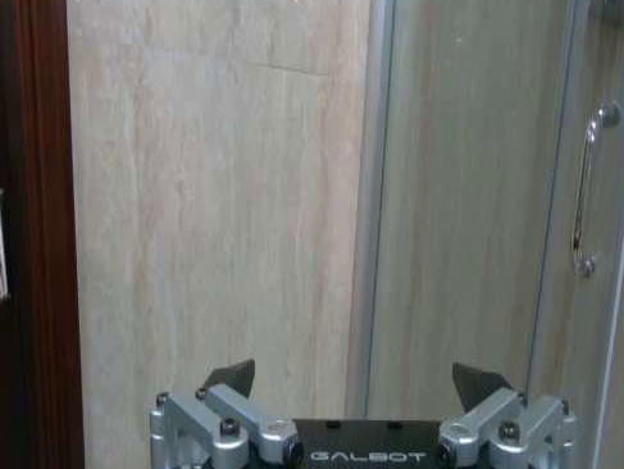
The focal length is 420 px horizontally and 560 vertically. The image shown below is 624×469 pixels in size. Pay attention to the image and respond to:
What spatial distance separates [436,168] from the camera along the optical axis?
0.70 m

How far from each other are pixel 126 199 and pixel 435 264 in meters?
0.50

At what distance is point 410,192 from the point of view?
0.75m

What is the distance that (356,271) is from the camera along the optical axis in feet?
2.79

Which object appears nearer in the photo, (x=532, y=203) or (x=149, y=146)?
(x=532, y=203)

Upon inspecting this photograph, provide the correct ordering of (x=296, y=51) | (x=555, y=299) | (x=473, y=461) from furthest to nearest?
(x=296, y=51) > (x=555, y=299) > (x=473, y=461)

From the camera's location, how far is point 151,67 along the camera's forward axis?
649 millimetres

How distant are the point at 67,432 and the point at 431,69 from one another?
72.6 cm

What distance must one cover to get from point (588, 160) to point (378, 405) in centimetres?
51.9

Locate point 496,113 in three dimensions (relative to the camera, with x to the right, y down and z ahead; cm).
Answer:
(26.9, -13.2, 59.3)

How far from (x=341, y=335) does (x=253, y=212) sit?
27.8cm

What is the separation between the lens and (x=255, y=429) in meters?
0.13

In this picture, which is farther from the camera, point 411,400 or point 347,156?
point 347,156

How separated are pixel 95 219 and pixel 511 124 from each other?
2.029ft

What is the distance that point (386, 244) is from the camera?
815mm

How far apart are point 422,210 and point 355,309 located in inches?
8.84

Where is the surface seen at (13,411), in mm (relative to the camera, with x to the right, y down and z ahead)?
(-494, 221, 716)

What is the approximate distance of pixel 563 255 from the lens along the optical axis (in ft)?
1.68

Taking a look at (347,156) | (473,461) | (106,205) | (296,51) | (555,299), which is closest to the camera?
(473,461)

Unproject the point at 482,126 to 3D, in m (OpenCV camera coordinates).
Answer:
(0.257, -0.122, 0.616)

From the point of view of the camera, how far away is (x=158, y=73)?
25.77 inches

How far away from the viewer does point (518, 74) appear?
563mm

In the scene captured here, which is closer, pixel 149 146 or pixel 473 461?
pixel 473 461
